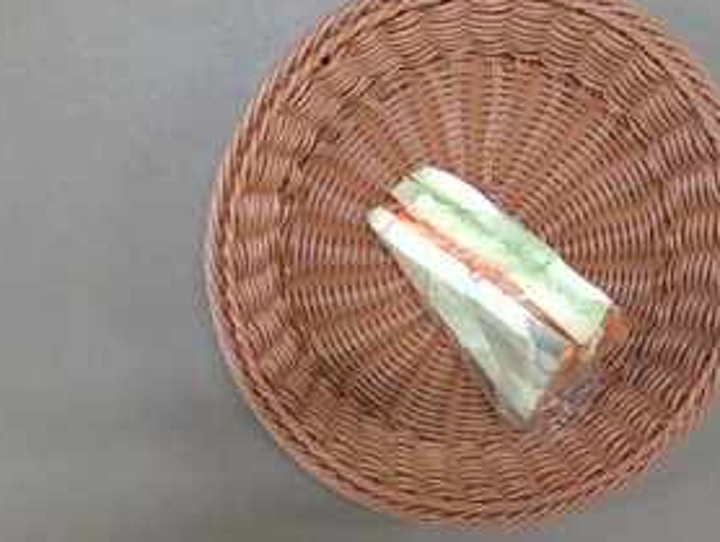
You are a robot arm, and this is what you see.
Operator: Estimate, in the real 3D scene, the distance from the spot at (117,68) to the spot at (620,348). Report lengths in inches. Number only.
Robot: 13
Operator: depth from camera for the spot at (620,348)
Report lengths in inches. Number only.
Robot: 23
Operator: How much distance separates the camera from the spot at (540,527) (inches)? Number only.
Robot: 24
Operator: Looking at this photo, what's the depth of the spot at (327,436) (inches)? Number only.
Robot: 22
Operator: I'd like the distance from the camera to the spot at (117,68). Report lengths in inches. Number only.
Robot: 23
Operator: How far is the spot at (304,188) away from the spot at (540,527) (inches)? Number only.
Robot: 10
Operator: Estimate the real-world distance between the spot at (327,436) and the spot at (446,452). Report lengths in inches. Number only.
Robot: 3
